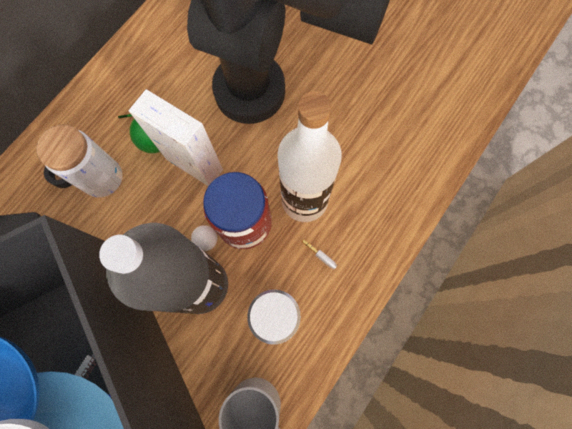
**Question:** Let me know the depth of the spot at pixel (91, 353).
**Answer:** around 586 mm

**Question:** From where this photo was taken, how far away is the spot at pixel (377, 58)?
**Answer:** around 734 mm

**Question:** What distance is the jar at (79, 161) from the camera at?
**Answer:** around 558 mm

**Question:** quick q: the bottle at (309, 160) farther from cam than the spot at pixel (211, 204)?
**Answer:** no

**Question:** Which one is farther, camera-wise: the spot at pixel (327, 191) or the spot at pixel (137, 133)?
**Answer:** the spot at pixel (137, 133)

